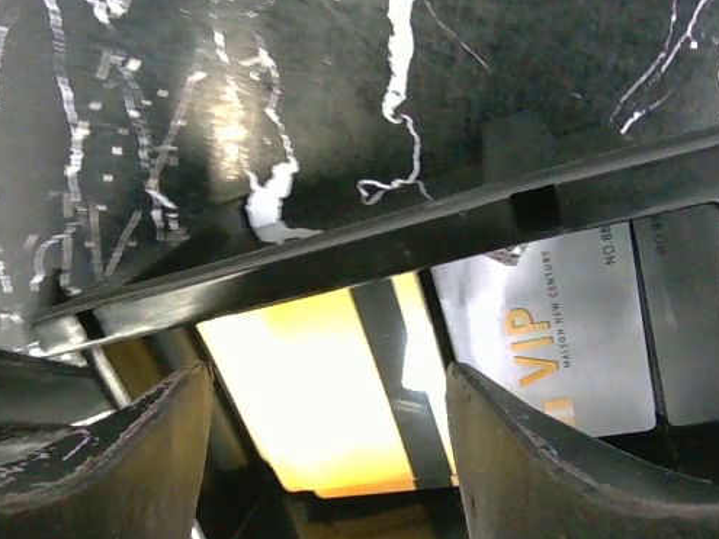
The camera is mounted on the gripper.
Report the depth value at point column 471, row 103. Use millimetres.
161 mm from the camera.

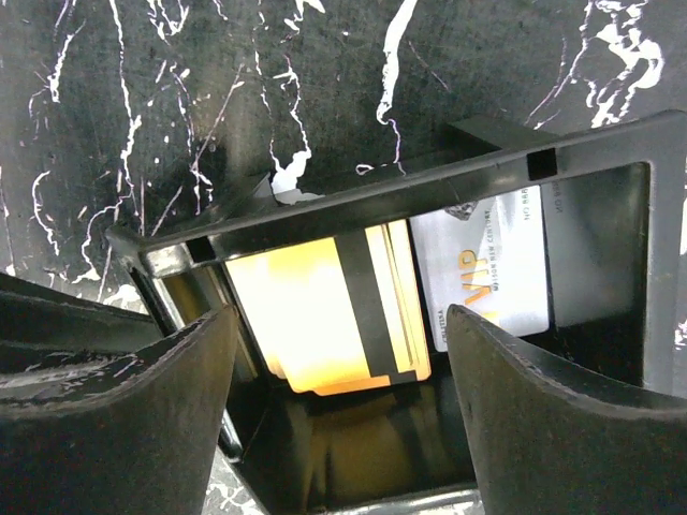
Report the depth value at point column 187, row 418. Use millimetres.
100 mm from the camera.

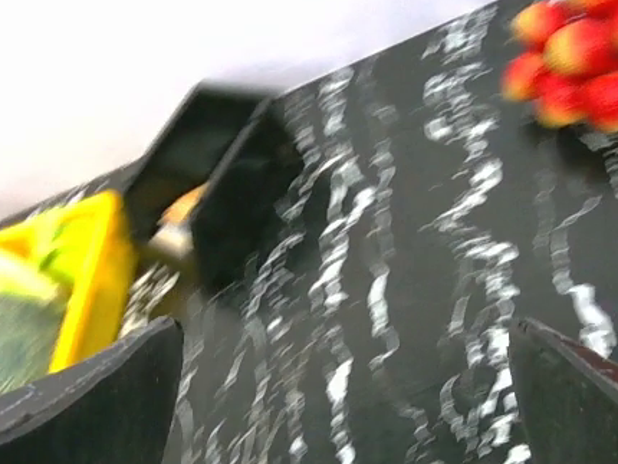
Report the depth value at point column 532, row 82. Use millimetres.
402 mm from the camera.

